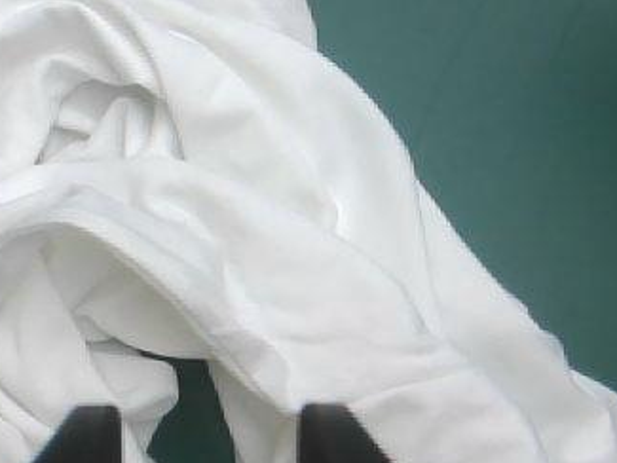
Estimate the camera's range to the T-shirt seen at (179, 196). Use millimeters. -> 284 millimeters.
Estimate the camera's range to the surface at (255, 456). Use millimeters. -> 280 millimeters.
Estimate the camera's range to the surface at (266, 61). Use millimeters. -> 310 millimeters.
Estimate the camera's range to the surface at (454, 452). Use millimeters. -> 276 millimeters.
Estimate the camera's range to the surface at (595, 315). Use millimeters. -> 328 millimeters.
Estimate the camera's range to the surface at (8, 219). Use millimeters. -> 275 millimeters.
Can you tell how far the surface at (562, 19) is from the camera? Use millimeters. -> 335 millimeters.
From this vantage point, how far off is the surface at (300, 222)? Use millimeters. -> 286 millimeters.
